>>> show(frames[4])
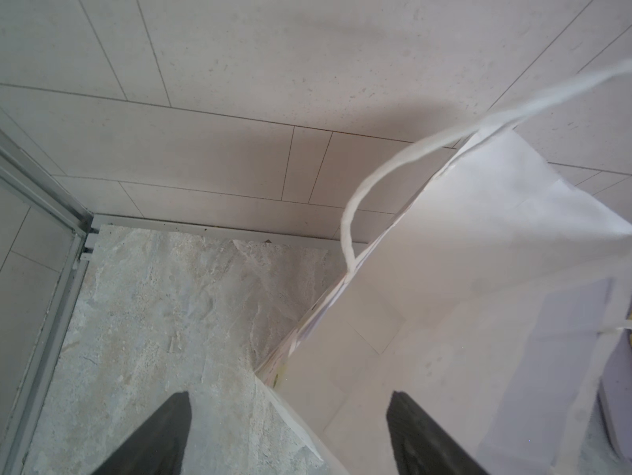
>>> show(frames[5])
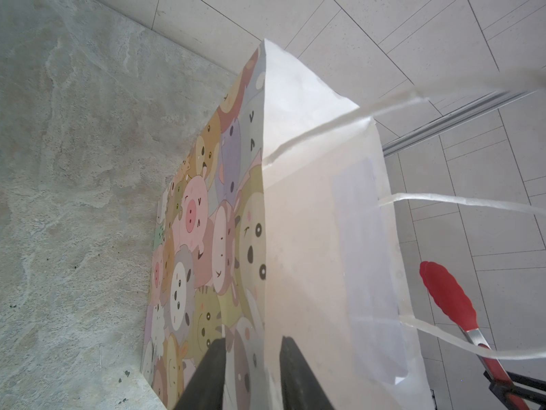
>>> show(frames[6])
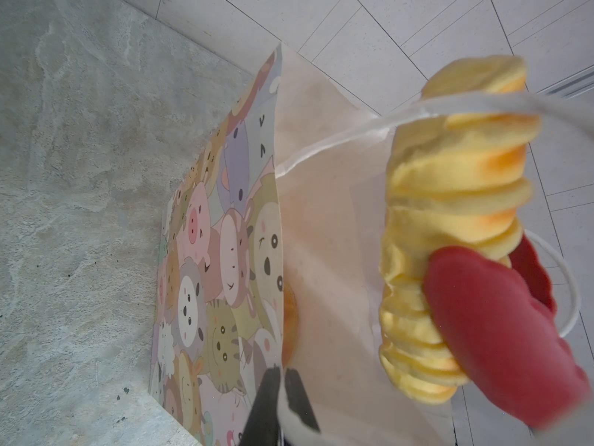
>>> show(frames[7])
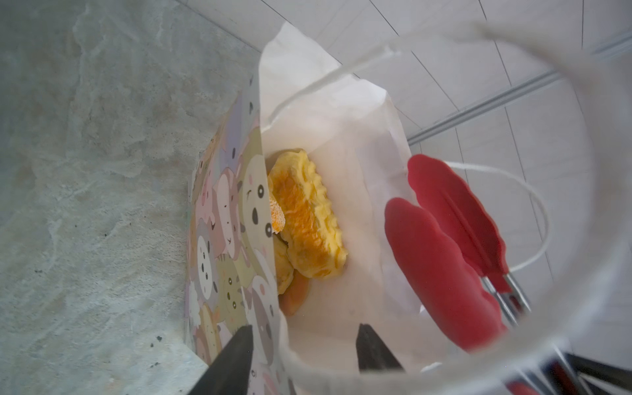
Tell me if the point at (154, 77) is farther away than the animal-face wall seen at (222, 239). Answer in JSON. {"estimate": true}
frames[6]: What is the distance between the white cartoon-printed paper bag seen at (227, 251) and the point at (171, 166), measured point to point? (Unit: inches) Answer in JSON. {"estimate_in": 10.3}
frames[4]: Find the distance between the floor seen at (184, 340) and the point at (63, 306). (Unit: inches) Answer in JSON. {"estimate_in": 6.6}
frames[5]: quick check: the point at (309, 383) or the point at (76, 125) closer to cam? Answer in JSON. {"estimate": "point at (309, 383)"}
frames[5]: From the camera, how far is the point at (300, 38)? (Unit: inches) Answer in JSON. {"estimate_in": 19.3}
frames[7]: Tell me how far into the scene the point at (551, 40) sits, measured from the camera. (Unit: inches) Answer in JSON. {"estimate_in": 20.9}
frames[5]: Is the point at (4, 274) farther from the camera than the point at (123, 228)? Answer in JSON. {"estimate": false}
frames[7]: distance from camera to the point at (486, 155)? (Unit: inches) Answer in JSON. {"estimate_in": 28.2}
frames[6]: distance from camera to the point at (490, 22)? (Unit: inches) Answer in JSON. {"estimate_in": 20.0}
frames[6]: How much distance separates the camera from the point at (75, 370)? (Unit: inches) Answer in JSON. {"estimate_in": 9.0}
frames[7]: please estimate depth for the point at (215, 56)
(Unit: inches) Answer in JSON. {"estimate_in": 15.8}
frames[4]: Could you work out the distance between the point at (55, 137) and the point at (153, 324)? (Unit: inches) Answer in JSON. {"estimate_in": 9.0}
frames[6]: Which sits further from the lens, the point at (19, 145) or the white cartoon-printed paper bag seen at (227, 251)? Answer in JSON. {"estimate": "point at (19, 145)"}
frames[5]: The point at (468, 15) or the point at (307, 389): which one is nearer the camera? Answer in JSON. {"estimate": "point at (307, 389)"}
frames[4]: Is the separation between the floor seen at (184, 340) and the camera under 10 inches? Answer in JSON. {"estimate": false}
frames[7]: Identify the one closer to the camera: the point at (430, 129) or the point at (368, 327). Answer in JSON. {"estimate": "point at (368, 327)"}
